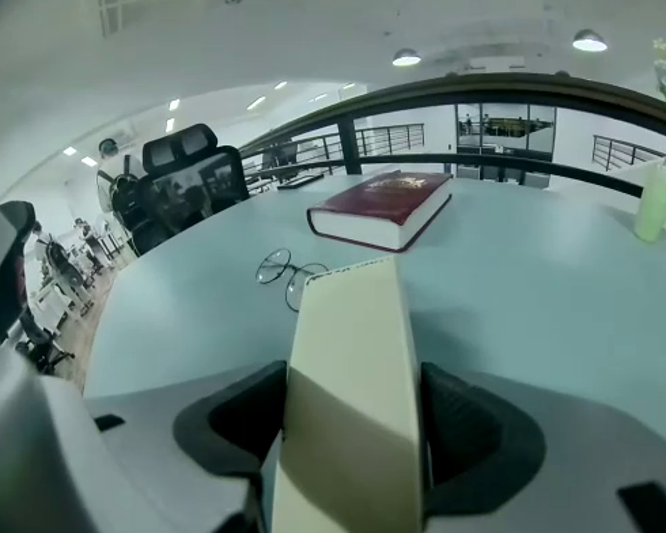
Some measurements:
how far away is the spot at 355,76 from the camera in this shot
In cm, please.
roughly 347.8 cm
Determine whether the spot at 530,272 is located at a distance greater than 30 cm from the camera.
no
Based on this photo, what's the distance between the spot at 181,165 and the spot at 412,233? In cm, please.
roughly 105.2 cm
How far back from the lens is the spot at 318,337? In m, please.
roughly 0.096 m
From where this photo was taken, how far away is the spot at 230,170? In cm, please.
roughly 89.8 cm
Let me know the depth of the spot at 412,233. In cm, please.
roughly 24.0 cm
